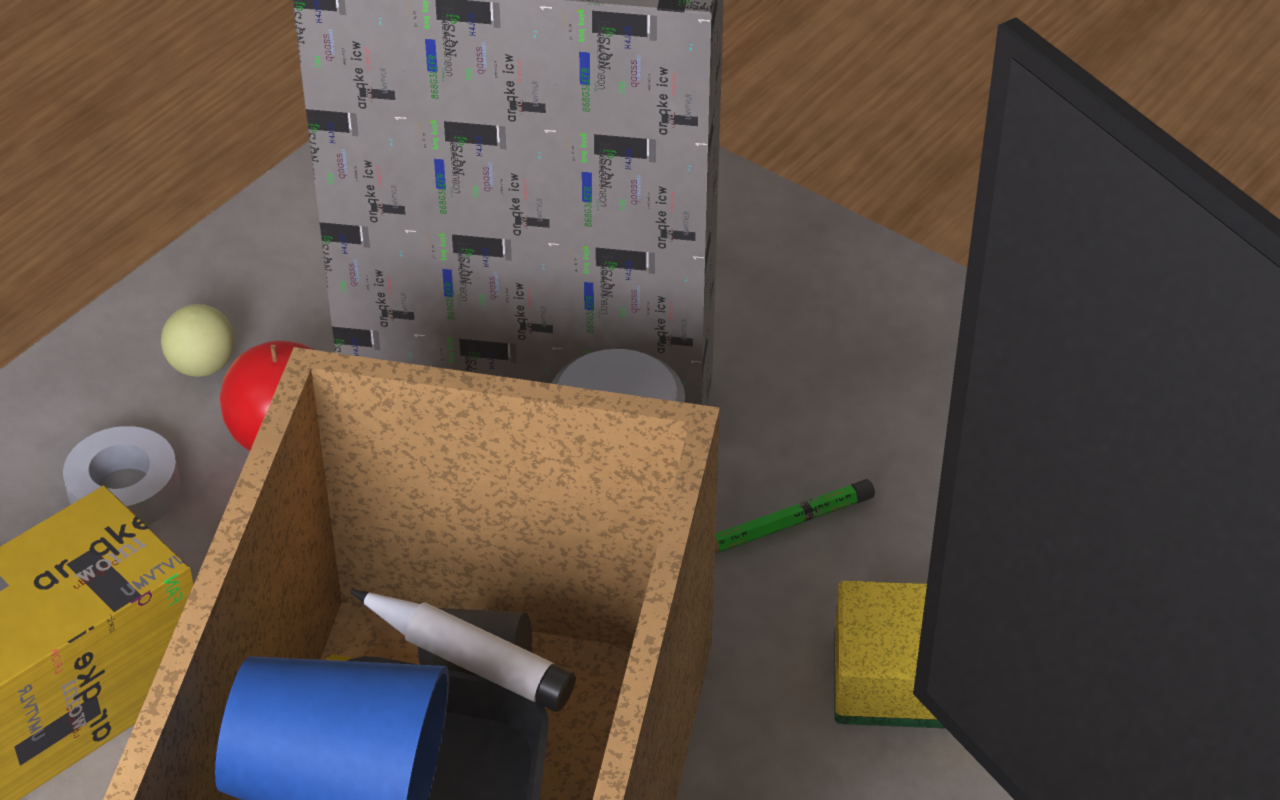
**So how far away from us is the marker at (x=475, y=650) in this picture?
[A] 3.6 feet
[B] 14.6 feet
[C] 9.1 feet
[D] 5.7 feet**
[A] 3.6 feet

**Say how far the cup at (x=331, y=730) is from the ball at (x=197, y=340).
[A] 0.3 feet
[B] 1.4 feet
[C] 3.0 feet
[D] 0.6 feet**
[B] 1.4 feet

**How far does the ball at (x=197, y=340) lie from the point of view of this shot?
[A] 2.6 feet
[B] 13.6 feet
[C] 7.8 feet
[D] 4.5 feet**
[D] 4.5 feet

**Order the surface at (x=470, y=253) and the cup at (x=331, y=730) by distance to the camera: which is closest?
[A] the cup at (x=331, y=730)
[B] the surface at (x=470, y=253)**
[A] the cup at (x=331, y=730)

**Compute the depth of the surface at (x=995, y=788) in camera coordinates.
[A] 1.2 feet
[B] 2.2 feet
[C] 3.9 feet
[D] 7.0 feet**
[C] 3.9 feet

